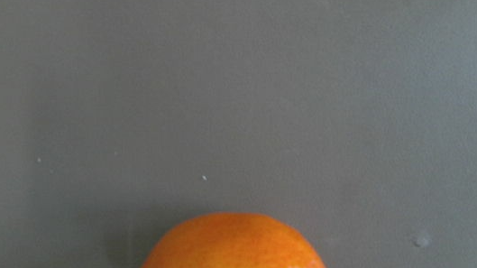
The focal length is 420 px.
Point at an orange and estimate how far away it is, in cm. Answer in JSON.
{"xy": [219, 250], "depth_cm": 13.2}
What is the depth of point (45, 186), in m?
0.178
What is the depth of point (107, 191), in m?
0.177
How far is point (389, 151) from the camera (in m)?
0.172
